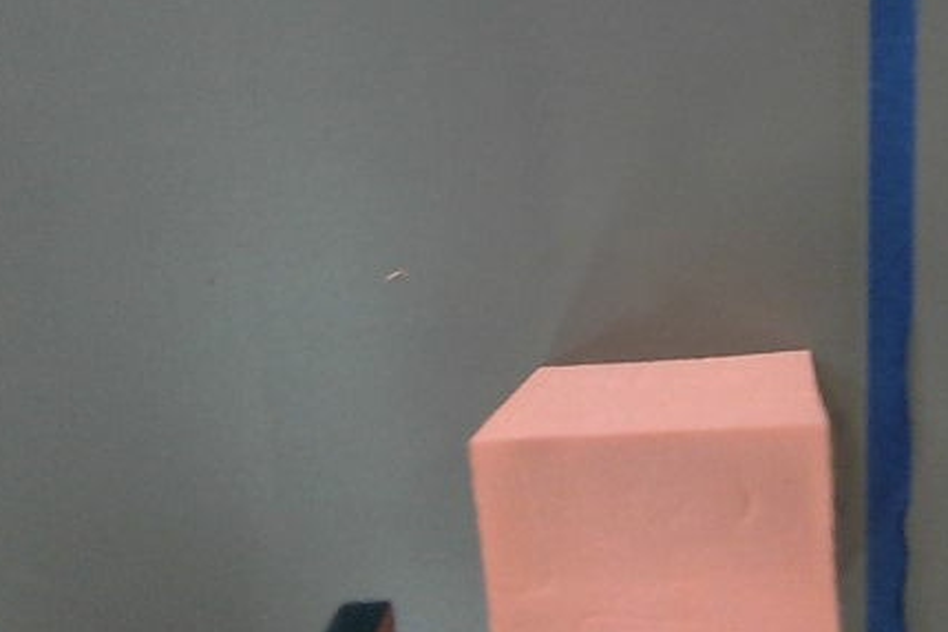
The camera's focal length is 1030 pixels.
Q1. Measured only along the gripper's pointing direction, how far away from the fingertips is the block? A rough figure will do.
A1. 12 millimeters

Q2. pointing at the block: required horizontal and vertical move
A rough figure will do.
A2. left: 7 millimeters, then up: 16 millimeters

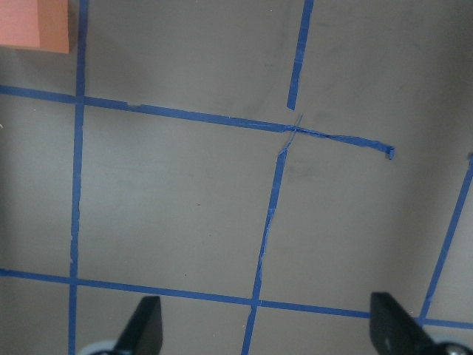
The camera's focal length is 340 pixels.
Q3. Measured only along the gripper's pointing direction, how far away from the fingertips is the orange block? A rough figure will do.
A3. 180 millimeters

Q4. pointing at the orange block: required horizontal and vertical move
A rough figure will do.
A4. left: 208 millimeters, then up: 186 millimeters

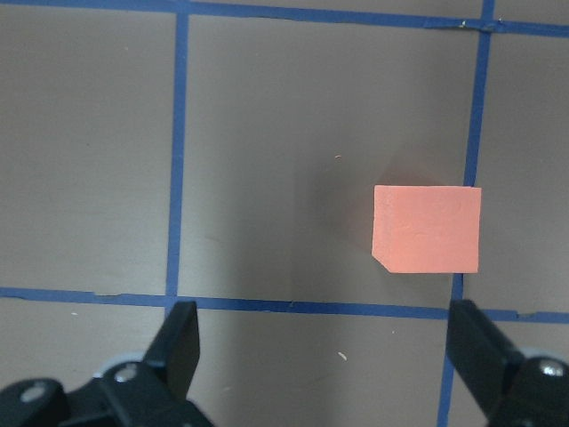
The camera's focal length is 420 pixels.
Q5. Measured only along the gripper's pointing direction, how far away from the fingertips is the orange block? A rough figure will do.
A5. 133 millimeters

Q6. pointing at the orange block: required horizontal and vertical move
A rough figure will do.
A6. right: 78 millimeters, then up: 2 millimeters

